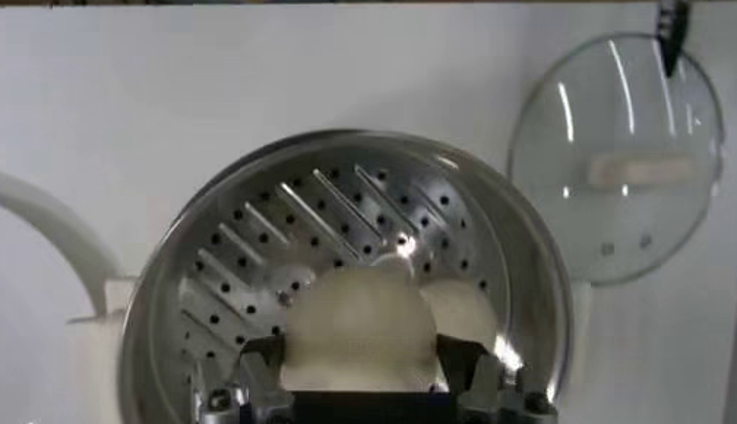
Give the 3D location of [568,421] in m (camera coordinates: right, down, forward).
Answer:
(0.259, 0.273, 0.625)

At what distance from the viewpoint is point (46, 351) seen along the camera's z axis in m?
0.437

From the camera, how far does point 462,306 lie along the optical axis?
13.84 inches

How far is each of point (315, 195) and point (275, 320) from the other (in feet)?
0.321

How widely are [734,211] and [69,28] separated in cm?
78.1

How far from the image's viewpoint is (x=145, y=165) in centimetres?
44.4

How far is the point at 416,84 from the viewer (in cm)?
50.5

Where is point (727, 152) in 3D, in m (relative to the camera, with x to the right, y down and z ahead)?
(0.440, -0.072, 0.616)

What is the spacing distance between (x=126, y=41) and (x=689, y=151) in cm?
63.6

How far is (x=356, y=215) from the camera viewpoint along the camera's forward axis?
355 millimetres

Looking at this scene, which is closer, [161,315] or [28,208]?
[161,315]

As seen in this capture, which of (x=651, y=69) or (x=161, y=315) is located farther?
(x=651, y=69)

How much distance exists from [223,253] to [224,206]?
3.4 centimetres

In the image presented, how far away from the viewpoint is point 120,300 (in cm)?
32.1

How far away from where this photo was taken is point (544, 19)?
53.3 cm

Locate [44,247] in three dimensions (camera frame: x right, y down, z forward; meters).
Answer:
(-0.296, 0.032, 0.415)

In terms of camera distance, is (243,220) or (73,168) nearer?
(243,220)

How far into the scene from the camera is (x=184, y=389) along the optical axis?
33.1 cm

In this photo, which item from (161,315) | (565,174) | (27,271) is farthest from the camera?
(565,174)

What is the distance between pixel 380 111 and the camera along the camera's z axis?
1.635 feet

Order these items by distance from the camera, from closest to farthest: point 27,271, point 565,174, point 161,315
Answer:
point 161,315 → point 27,271 → point 565,174

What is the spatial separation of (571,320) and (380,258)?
0.140 meters

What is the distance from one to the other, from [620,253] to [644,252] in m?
0.034
